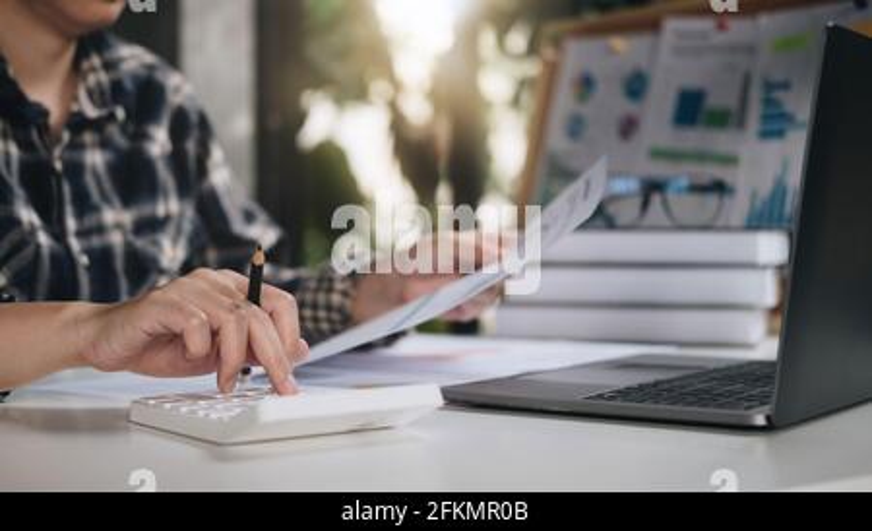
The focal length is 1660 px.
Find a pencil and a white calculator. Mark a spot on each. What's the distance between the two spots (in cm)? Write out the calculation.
Pencil: at (254, 293), depth ≈ 101.6 cm
White calculator: at (285, 411), depth ≈ 93.0 cm
Offset across the image ≈ 7.0 cm
Depth offset = 101.6 − 93.0 = 8.6 cm
Straight-line distance = √(offset across the image² + depth offset²) = √(7.0² + 8.6²) = 11.1 cm
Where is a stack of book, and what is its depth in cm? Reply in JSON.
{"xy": [654, 289], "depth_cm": 152.3}
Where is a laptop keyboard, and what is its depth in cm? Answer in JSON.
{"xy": [704, 388], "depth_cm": 104.9}
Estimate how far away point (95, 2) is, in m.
1.346
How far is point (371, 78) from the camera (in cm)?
227.0
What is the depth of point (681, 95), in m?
1.753
